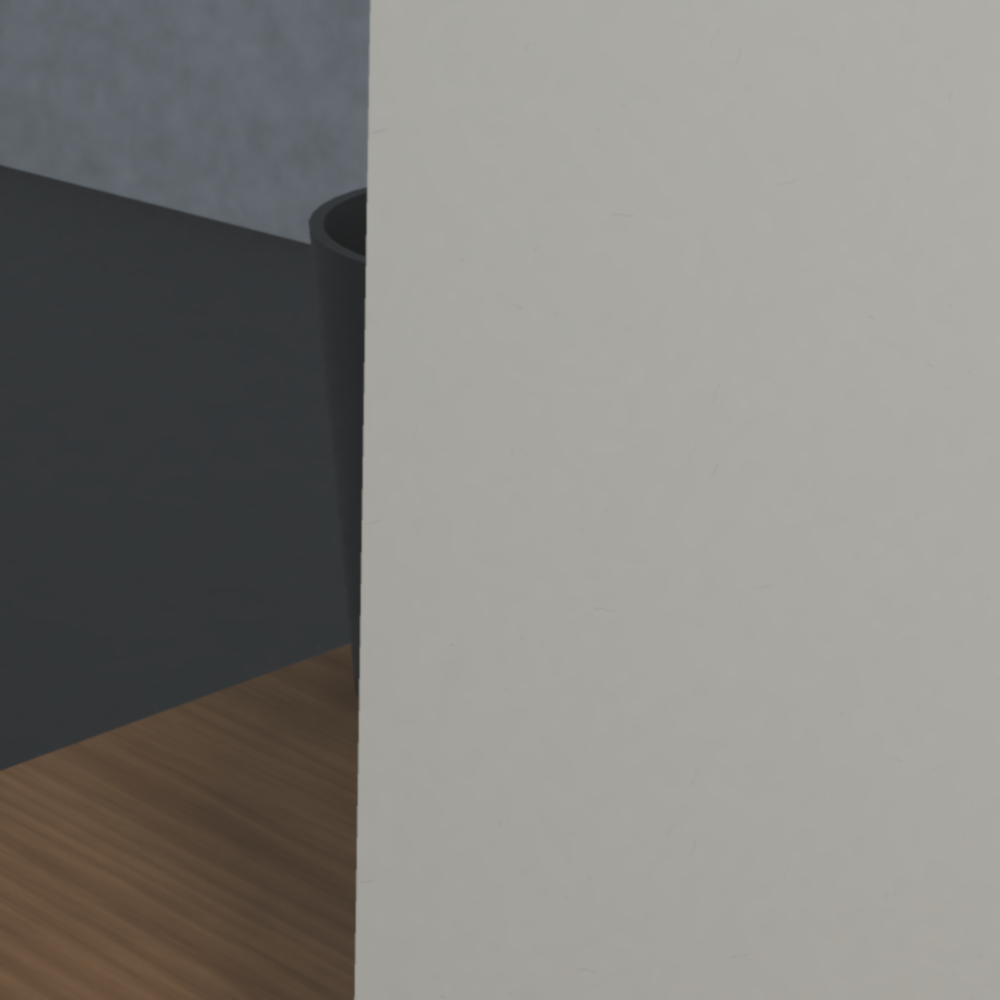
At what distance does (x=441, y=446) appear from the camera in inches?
18.23

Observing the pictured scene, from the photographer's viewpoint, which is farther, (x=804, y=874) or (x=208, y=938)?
(x=208, y=938)

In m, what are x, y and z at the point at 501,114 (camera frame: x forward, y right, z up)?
(0.443, 0.000, 0.051)

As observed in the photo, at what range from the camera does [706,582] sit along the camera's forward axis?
456 millimetres

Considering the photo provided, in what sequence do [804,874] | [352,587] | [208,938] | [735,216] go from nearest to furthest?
[735,216]
[804,874]
[208,938]
[352,587]

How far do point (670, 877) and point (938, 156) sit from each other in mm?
112

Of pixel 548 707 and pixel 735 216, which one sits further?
pixel 548 707

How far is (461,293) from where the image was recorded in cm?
45.4

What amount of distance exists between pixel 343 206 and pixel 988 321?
0.305 m

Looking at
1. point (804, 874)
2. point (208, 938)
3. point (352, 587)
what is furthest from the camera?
point (352, 587)

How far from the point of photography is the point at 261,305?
13.100ft

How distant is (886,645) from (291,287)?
3.633m

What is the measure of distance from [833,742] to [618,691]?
0.101 feet

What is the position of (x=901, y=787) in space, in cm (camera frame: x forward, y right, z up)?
(45.6, 5.4, -3.9)

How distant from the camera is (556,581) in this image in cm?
46.4

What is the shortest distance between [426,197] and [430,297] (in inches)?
0.55

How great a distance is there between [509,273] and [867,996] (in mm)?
112

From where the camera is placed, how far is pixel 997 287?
0.428m

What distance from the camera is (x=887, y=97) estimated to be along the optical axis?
1.393 ft

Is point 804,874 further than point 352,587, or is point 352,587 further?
point 352,587

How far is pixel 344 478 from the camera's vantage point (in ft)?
2.327

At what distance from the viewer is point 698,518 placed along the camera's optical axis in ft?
1.487

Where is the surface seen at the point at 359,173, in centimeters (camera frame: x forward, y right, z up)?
(414.5, -17.2, 40.0)
